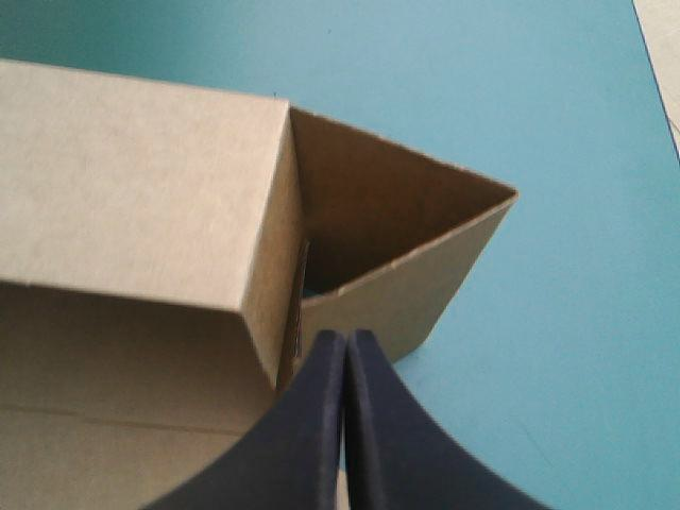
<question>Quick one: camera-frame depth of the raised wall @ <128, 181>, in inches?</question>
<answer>6.3 in.</answer>
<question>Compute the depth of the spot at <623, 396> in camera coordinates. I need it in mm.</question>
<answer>367 mm.</answer>
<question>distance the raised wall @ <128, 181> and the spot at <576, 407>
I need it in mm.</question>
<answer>332 mm.</answer>
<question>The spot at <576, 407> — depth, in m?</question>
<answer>0.361 m.</answer>
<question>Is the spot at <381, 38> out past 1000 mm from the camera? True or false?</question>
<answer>False.</answer>
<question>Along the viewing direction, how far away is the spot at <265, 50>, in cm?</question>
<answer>47.2 cm.</answer>
